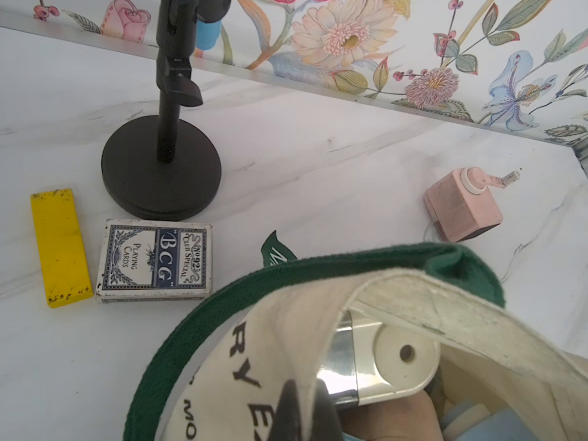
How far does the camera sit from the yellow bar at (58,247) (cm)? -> 27.3 cm
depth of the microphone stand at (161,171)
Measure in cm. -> 32.6 cm
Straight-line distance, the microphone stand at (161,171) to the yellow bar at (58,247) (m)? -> 0.102 m
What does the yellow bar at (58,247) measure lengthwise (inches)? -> 3.6 in
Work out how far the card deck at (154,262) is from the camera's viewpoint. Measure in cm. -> 28.9 cm
